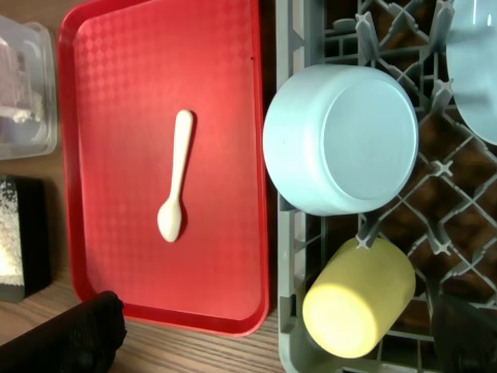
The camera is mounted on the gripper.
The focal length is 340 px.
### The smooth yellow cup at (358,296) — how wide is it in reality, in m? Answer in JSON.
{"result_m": 0.062}

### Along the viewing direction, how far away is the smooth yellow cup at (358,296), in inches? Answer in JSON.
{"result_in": 8.9}

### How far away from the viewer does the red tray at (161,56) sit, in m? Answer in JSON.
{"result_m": 0.405}

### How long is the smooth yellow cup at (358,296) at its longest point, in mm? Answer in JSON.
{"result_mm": 101}

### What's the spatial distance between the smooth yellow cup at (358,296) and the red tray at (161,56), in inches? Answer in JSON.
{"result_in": 13.8}

